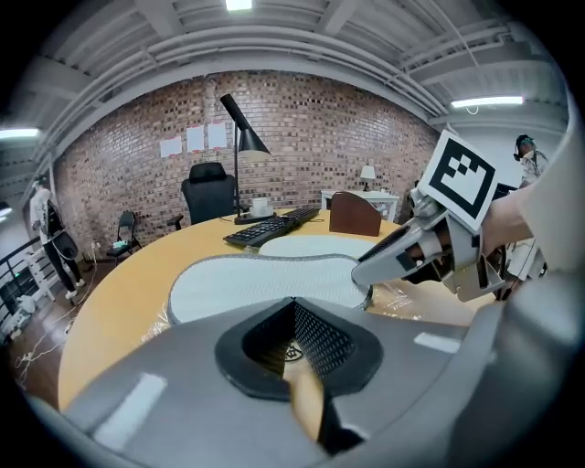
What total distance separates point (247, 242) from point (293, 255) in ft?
0.43

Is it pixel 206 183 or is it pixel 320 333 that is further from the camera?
pixel 206 183

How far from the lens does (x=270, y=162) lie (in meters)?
1.53

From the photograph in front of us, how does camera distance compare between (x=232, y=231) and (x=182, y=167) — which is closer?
(x=232, y=231)

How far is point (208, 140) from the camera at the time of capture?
1.27m

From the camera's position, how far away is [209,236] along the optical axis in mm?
442

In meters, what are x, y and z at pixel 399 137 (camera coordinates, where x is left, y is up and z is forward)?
(-1.909, 1.648, 1.753)

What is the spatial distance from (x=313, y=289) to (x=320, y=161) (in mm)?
1817

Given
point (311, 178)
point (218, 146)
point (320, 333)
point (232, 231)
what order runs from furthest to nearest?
point (311, 178) → point (218, 146) → point (232, 231) → point (320, 333)

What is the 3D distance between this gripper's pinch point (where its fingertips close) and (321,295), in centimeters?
6.6

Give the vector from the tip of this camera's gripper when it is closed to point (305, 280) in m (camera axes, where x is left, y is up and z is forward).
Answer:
(-0.012, -0.011, 0.065)

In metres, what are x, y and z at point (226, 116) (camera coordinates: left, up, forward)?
(0.740, 1.321, 1.220)

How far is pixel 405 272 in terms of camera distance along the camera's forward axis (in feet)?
0.38

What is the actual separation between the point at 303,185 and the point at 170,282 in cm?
170.2

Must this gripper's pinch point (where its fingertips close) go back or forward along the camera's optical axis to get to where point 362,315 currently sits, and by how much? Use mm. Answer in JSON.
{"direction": "back", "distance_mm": 42}

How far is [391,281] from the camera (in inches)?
8.07

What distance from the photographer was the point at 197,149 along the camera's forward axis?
127.7cm

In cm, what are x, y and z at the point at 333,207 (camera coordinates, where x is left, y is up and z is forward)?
(-13.0, 7.2, 41.0)

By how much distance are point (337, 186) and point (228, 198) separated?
1423mm

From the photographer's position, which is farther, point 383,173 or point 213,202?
point 383,173

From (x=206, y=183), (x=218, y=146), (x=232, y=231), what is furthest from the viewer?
(x=218, y=146)

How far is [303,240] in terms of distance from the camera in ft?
1.02

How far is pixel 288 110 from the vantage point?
1342 mm

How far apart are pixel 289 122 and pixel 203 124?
3.328ft

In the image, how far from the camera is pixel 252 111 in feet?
4.16

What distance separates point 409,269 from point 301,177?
172.2cm

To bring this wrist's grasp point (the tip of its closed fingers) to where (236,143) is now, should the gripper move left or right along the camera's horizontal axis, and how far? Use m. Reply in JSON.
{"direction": "left", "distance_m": 0.221}
